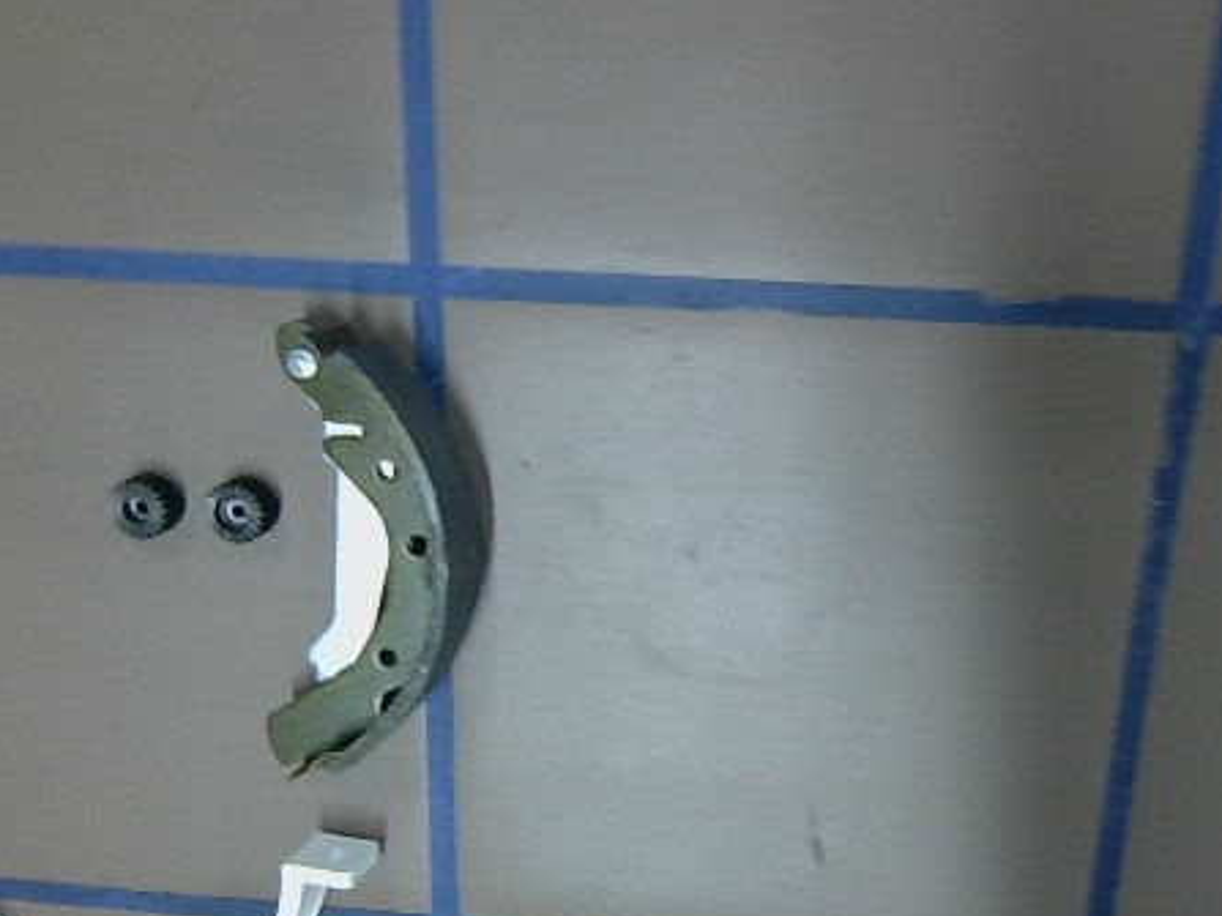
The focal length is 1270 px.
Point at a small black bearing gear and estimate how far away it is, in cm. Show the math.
Position in the image: (146, 501)
Endpoints: (116, 507), (184, 507)
Size in the image = 184 − 116 = 68 px
True size ≈ 2.4 cm
Depth = focal length × true size / size in the image = 1270 × 2.4 / 68 = 44.8 cm
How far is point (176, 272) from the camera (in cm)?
44.1
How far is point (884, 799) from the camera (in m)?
0.482
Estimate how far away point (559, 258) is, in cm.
43.4
